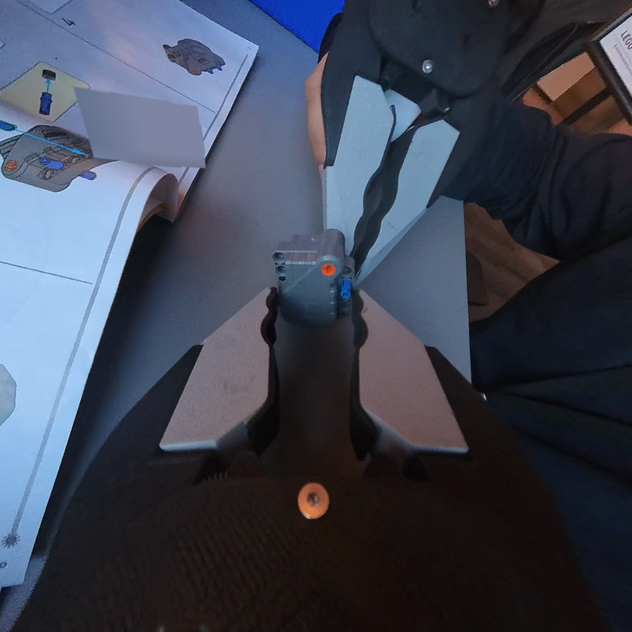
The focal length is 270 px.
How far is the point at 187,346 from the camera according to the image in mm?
133

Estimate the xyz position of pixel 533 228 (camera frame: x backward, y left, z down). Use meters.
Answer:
(-0.323, -0.265, -0.106)

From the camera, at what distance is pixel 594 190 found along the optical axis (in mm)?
269

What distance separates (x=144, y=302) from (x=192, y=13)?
25.0cm

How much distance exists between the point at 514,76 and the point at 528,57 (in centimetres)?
5.0

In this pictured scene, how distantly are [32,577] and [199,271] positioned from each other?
0.13 metres

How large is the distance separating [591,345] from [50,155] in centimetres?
34.9

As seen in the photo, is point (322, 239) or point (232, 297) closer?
point (322, 239)

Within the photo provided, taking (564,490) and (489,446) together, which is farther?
(564,490)

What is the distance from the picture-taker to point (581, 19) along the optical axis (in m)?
0.75

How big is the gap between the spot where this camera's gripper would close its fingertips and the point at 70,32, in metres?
0.21

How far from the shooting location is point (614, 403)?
194 millimetres

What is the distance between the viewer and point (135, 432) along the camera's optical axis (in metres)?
0.07

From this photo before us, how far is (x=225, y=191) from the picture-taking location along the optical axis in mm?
173

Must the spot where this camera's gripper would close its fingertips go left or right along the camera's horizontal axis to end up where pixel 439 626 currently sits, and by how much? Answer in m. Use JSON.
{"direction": "right", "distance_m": 0.018}

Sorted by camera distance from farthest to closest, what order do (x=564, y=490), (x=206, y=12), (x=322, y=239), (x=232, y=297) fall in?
(x=206, y=12) > (x=564, y=490) > (x=232, y=297) > (x=322, y=239)

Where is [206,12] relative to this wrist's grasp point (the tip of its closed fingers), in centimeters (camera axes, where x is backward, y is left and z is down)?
(-7.1, 9.2, -24.1)

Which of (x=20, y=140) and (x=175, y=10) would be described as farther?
(x=175, y=10)

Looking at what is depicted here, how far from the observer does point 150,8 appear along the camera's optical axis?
19.4 centimetres

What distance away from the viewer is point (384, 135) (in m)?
0.14

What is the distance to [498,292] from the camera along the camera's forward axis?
1.77 metres

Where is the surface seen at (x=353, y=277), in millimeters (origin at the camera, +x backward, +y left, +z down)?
(-130, -18, -19)

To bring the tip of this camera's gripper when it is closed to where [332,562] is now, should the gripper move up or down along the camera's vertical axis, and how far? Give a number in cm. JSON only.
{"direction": "down", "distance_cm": 5.5}

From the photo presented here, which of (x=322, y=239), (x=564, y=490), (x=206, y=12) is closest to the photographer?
(x=322, y=239)

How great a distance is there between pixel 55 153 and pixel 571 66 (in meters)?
5.70

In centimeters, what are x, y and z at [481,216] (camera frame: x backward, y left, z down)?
(-203.2, -126.8, -76.1)

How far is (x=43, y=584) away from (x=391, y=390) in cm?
7.8
